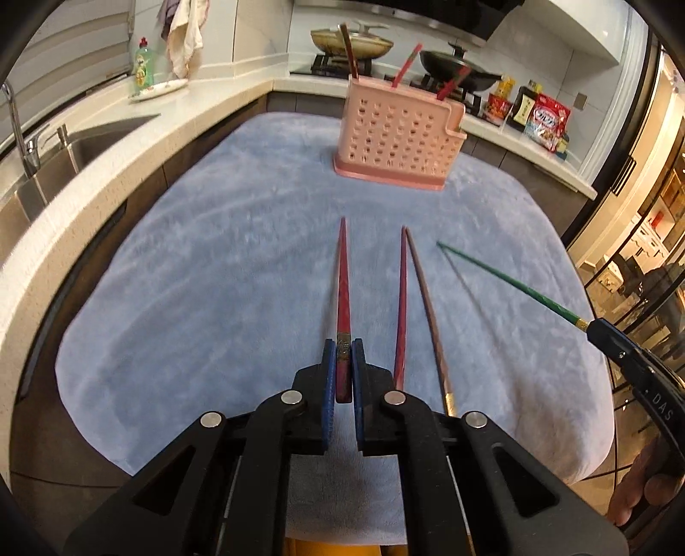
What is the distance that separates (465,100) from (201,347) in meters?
1.160

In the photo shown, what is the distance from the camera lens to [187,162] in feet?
1.275

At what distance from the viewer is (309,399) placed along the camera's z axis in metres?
0.081

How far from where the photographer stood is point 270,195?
1.025 feet

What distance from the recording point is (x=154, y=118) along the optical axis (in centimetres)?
34.4

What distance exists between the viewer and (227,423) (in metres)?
0.066

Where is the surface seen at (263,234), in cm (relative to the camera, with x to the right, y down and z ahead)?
(-8.6, -4.7, 27.0)

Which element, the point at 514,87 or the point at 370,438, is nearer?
the point at 370,438

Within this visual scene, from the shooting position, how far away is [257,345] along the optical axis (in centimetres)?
19.7

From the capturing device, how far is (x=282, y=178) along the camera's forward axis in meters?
0.340

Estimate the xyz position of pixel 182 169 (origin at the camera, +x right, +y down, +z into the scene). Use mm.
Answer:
(-291, -196, 382)

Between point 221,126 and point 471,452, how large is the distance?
61.6 cm

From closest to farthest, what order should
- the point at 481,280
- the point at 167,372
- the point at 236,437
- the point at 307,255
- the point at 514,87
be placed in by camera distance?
the point at 236,437 < the point at 167,372 < the point at 307,255 < the point at 481,280 < the point at 514,87

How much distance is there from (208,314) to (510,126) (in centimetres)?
129.6

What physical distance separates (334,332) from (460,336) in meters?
0.124

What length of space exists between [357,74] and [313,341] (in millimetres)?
319

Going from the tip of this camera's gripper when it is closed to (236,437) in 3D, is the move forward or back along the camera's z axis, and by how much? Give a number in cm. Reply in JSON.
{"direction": "back", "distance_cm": 6.8}

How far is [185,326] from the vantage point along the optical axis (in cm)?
19.2

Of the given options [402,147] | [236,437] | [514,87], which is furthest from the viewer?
[514,87]

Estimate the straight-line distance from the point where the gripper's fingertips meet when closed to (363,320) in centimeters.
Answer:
10.0

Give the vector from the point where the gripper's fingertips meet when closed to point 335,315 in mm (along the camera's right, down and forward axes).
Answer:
(-7, -2, 97)

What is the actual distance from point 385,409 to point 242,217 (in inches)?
10.46

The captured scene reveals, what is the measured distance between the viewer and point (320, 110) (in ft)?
2.283

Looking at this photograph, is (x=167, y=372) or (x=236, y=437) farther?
(x=167, y=372)

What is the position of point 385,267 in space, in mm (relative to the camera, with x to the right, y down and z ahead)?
(43, -11, 273)

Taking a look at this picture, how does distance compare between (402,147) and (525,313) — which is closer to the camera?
(525,313)

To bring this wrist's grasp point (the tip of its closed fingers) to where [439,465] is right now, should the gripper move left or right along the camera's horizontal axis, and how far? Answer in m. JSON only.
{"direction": "right", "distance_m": 0.023}
